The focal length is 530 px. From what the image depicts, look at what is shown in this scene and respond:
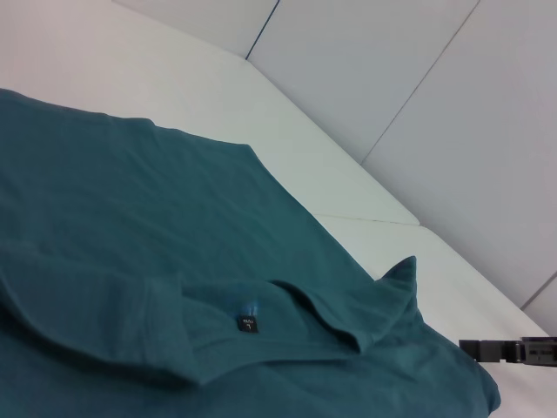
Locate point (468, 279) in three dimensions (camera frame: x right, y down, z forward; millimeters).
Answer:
(290, 99, 792)

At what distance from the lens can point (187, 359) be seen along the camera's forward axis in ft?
0.986

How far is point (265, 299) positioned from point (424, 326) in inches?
8.57

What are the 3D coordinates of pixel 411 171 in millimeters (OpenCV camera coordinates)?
(253, -75, 972)

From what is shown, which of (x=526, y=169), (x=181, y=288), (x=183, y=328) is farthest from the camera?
(x=526, y=169)

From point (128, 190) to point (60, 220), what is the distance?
0.298 ft

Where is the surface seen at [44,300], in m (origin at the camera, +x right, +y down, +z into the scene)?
(-0.125, 0.048, 0.295)

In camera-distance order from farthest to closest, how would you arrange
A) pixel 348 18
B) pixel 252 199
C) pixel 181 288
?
1. pixel 348 18
2. pixel 252 199
3. pixel 181 288

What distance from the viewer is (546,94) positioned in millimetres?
834

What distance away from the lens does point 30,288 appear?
0.297m

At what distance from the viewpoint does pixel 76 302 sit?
0.304m

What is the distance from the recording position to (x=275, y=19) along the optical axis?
46.18 inches

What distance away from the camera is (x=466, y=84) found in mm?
914

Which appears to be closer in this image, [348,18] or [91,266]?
[91,266]

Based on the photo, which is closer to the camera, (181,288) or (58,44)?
(181,288)

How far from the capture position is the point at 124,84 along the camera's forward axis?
0.660 metres

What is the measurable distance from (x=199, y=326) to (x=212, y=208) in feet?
0.619

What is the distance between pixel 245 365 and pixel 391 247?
412mm

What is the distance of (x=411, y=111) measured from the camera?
976 mm

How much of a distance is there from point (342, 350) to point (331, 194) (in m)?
0.383

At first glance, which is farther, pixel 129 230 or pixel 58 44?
pixel 58 44

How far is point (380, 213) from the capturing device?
824 mm

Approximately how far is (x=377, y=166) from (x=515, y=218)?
26.4 cm
